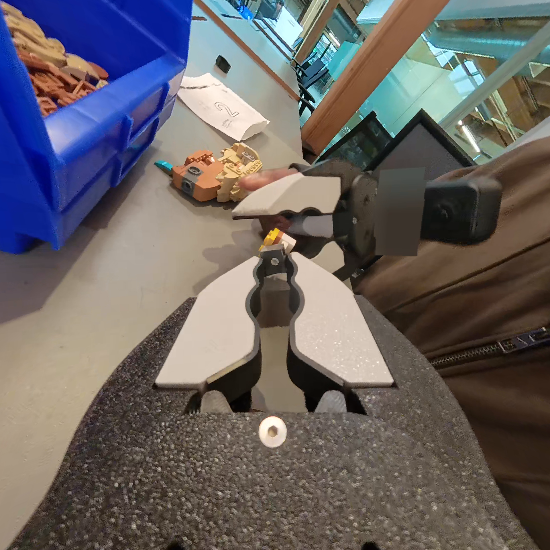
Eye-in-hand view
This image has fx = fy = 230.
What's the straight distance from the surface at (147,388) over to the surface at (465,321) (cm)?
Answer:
25.9 centimeters
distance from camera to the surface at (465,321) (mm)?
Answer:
213 millimeters
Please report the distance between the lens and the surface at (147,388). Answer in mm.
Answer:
62 millimeters
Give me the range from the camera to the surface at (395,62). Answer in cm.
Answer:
125.1 centimeters
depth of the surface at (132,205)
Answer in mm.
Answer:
185 millimeters
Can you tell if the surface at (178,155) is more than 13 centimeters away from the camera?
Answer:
Yes
